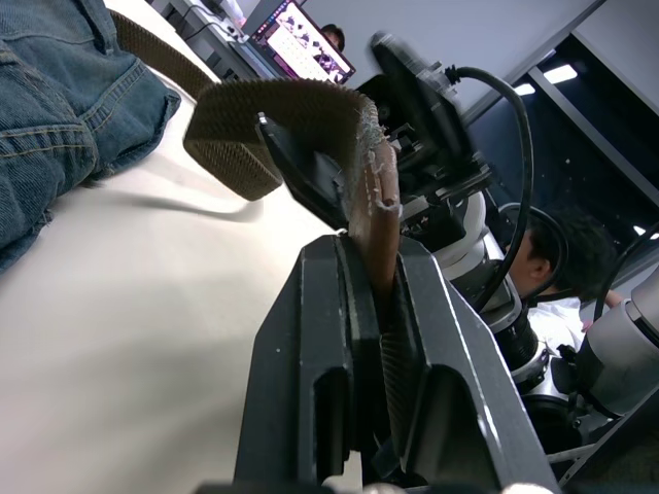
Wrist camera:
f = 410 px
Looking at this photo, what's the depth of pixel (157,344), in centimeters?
17.5 cm
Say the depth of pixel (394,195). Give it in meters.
0.068 m
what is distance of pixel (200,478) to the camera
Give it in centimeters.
15.1 cm
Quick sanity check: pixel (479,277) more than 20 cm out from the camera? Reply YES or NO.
YES
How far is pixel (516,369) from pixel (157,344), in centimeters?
26.8 cm
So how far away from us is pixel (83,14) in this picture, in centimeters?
30.0 cm
